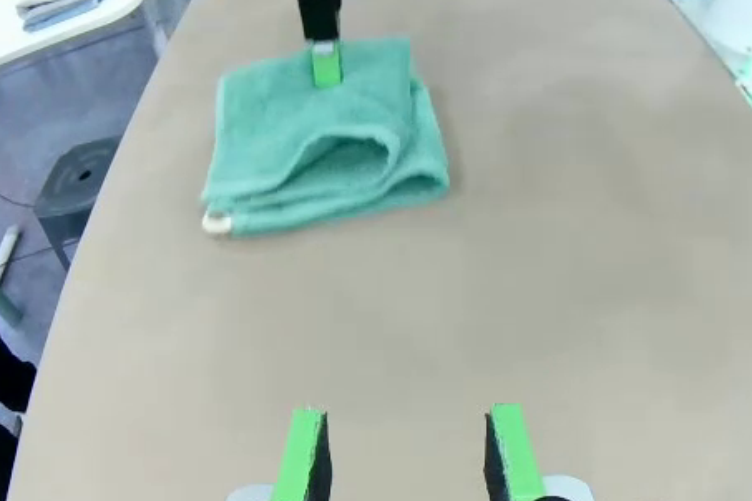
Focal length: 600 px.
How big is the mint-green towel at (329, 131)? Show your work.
Real size ≈ 18.1 cm
Edge pixels: (212, 155), (432, 112)
Size in the image = √((432 - 212)² + (155 - 112)²) = 224 px
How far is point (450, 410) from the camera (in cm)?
33.3
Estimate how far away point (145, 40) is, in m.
2.681
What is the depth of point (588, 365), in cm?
33.8
